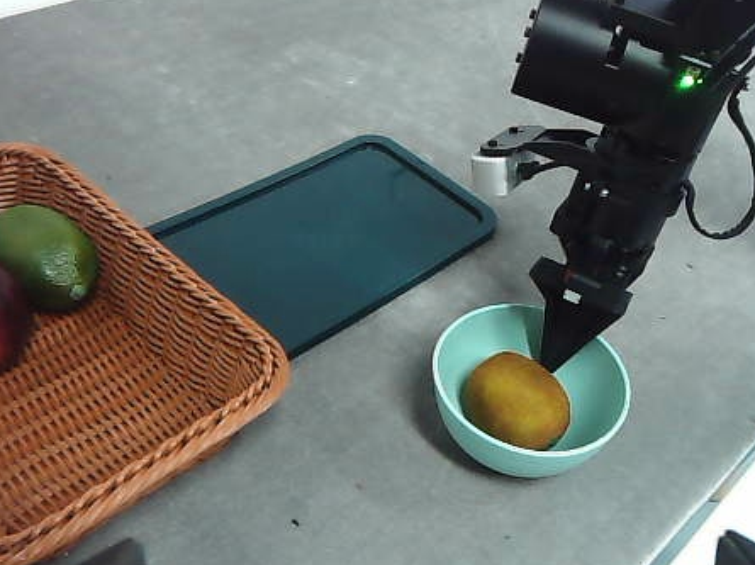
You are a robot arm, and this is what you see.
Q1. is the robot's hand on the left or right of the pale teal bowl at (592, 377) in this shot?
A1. left

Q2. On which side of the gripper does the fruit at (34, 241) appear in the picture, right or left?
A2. left

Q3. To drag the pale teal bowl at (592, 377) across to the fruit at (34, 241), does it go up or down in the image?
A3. up

